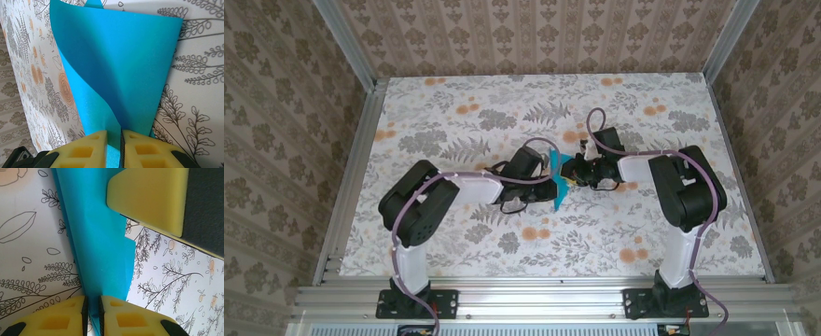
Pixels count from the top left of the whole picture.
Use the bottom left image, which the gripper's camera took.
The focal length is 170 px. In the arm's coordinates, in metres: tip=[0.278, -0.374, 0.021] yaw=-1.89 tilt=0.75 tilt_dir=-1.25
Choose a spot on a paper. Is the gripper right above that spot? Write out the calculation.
Paper: at (95, 222)
Where the gripper would land: (92, 301)
Offset right in the picture: about -0.001 m
Offset up in the picture: about 0.043 m
Picture right, in the arm's axes = (cos(yaw), sin(yaw)) = (cos(-1.89), sin(-1.89)) = (-0.314, -0.949)
Picture up, in the arm's axes = (-sin(yaw), cos(yaw)) = (0.949, -0.314)
Move = offset right * picture right + offset up * picture up = -0.001 * (-0.314, -0.949) + 0.043 * (0.949, -0.314) = (0.041, -0.013) m
Target = tip + move = (0.278, -0.374) + (0.041, -0.013) = (0.319, -0.387) m
Length of the move = sqrt(0.041^2 + (-0.013)^2) = 0.043 m
Lined up (within 0.02 m)? 0.043 >= 0.02, so no
